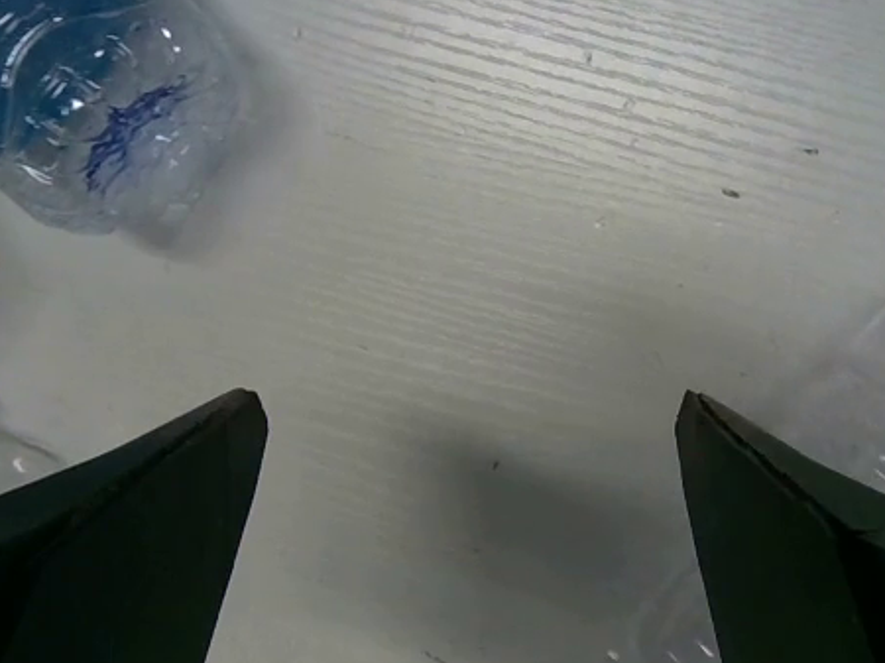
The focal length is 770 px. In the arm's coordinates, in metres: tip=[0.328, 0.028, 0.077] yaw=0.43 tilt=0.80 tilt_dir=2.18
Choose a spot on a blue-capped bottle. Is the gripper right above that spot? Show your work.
Blue-capped bottle: at (40, 44)
Going straight down, the gripper lands at: (523, 360)
Gap right in the picture ≈ -0.106 m
Gap up in the picture ≈ 0.077 m
Picture right, in the arm's axes = (cos(yaw), sin(yaw)) = (cos(0.43), sin(0.43)) = (0.909, 0.417)
Picture up, in the arm's axes = (-sin(yaw), cos(yaw)) = (-0.417, 0.909)
Move = gap right × picture right + gap up × picture up = -0.106 × (0.909, 0.417) + 0.077 × (-0.417, 0.909) = (-0.128, 0.026) m
New position = tip + move = (0.328, 0.028) + (-0.128, 0.026) = (0.200, 0.054) m
Distance to move = √((-0.128)² + 0.026²) = 0.131 m
Lined up (within 0.02 m)? 0.131 ≥ 0.02, so no
